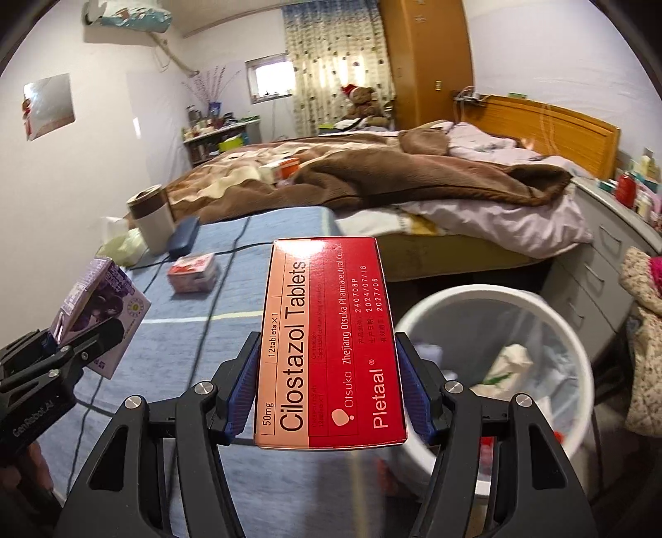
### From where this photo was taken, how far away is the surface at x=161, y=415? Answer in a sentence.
The surface at x=161, y=415 is at a depth of 0.2 feet.

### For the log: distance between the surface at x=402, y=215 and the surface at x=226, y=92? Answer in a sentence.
Measured point to point, the surface at x=402, y=215 and the surface at x=226, y=92 are 8.5 feet apart.

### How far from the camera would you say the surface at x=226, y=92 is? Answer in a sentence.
The surface at x=226, y=92 lies at roughly 6.7 feet from the camera.

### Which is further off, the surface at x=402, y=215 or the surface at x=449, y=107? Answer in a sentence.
Of the surface at x=402, y=215 and the surface at x=449, y=107, the camera is farther from the surface at x=449, y=107.

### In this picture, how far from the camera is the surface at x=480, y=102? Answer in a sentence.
Along the camera's viewing axis, the surface at x=480, y=102 is 4.0 feet out.

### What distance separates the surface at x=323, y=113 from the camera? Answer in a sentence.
The surface at x=323, y=113 lies at roughly 7.3 feet from the camera.

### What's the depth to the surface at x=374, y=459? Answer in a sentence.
The surface at x=374, y=459 appears at a camera distance of 0.5 feet.

